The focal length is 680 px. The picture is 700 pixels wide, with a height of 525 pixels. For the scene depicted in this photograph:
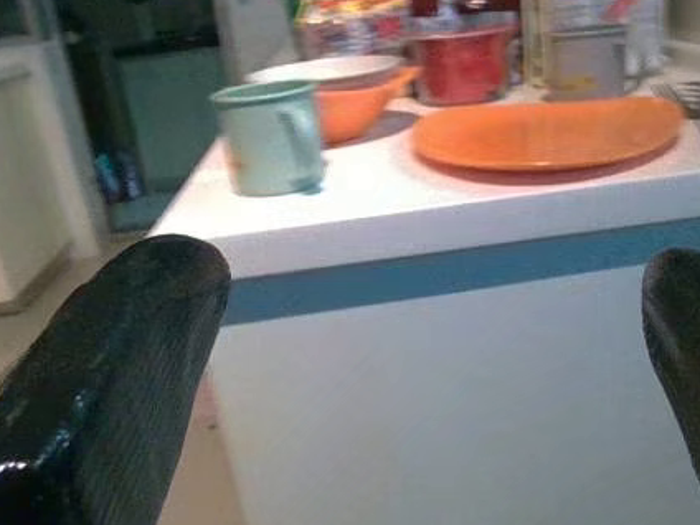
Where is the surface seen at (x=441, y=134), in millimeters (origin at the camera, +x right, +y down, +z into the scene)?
(82, -114, 588)

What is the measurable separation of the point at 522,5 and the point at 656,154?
0.370 m

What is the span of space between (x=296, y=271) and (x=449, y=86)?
374 millimetres

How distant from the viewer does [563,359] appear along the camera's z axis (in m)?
0.516

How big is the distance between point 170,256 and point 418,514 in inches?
21.34

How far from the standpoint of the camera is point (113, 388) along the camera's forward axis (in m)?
0.066

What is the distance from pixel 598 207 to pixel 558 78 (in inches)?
10.20

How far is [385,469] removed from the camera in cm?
56.0

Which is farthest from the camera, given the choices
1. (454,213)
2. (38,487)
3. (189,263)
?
(454,213)

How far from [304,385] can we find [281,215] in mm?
135

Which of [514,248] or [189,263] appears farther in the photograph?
[514,248]

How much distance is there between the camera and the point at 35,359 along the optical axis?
68mm

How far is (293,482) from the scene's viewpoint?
0.564 metres

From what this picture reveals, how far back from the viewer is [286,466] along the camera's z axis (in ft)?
1.826

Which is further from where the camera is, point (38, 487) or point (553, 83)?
point (553, 83)

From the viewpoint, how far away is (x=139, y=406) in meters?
0.072

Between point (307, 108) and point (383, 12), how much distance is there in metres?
0.366

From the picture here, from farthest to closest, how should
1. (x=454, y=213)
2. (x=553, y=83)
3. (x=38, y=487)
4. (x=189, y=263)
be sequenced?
(x=553, y=83) > (x=454, y=213) > (x=189, y=263) > (x=38, y=487)

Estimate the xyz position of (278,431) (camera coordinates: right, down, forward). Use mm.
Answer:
(-55, 132, 541)

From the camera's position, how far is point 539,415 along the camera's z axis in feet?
1.766

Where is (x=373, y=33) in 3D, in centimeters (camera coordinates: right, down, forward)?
(3.0, -28.5, 82.1)

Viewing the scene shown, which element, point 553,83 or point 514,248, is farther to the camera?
point 553,83

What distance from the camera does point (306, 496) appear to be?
22.47 inches
